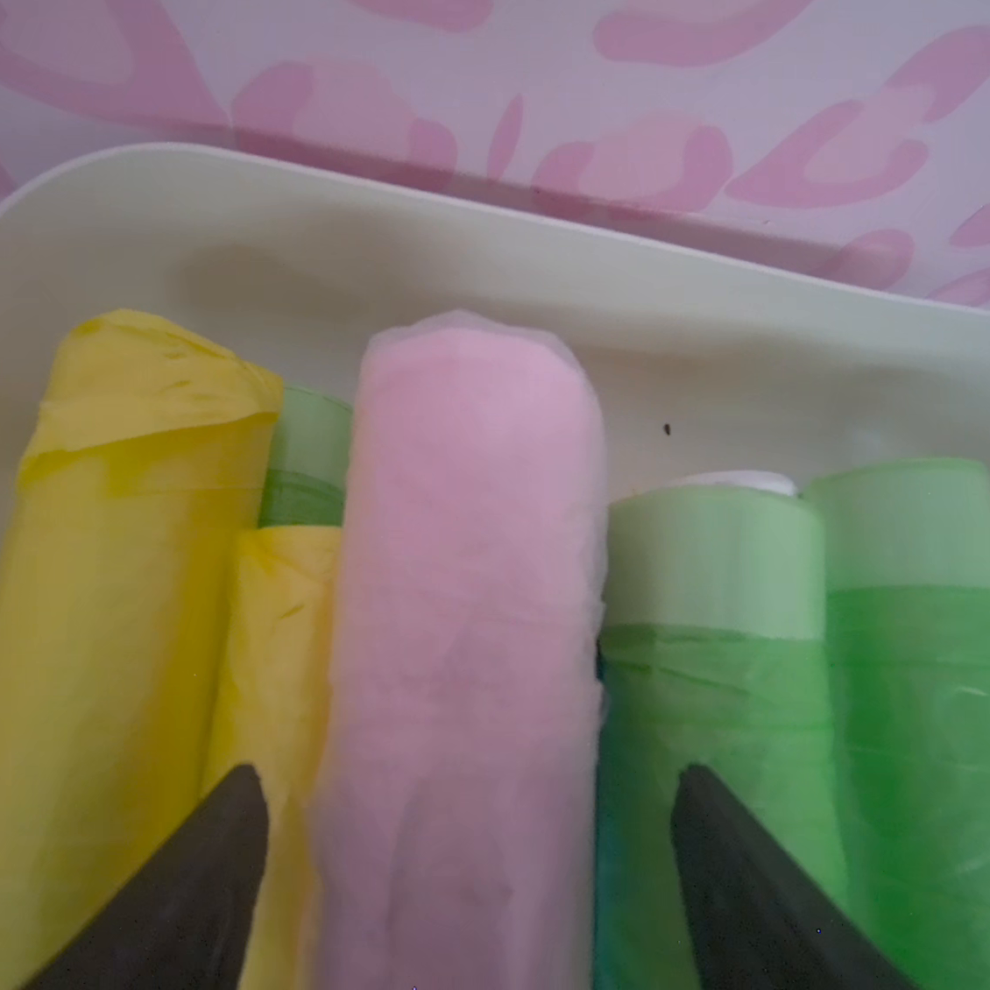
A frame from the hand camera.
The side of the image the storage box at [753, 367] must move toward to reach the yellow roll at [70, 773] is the left.
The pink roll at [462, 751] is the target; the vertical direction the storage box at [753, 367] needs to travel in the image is down.
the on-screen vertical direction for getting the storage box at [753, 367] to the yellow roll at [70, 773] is down
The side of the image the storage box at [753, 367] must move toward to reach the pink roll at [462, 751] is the left.
